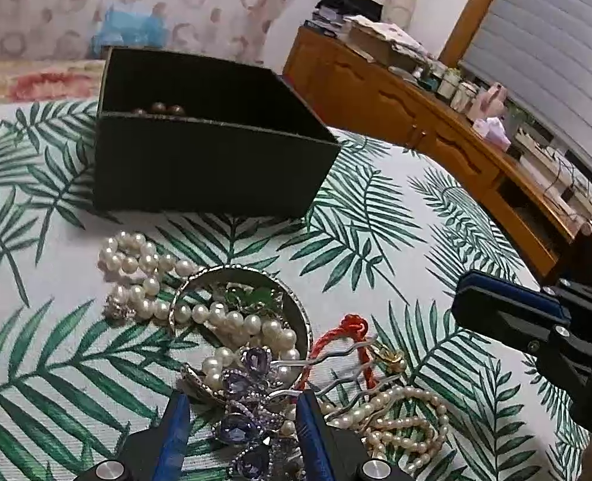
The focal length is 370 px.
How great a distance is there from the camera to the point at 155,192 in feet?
0.579

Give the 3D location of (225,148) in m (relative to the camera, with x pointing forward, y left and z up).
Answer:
(0.173, 0.033, 0.046)

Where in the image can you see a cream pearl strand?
(412,423)

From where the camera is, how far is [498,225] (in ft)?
3.985

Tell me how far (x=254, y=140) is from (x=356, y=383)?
125 millimetres

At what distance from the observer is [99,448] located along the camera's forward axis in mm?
93

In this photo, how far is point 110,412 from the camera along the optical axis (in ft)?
0.340

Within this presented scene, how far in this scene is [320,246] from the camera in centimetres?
22.1

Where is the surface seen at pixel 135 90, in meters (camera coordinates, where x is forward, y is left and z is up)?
(0.236, 0.111, 0.116)

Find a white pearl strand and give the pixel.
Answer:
(138, 267)

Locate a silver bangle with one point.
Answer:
(186, 285)

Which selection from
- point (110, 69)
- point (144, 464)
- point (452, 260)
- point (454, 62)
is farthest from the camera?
point (454, 62)

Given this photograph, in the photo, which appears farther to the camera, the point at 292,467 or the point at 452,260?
the point at 452,260

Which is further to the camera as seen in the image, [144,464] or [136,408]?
[136,408]

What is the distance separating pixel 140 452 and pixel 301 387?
7.5 centimetres

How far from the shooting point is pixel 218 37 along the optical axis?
1.845m

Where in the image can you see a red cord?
(340, 333)

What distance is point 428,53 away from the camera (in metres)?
1.662

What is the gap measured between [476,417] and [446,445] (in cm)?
3.5

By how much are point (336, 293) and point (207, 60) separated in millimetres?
194

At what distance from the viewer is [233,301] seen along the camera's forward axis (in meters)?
0.148

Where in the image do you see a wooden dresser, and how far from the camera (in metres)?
[394, 95], 1.545 metres
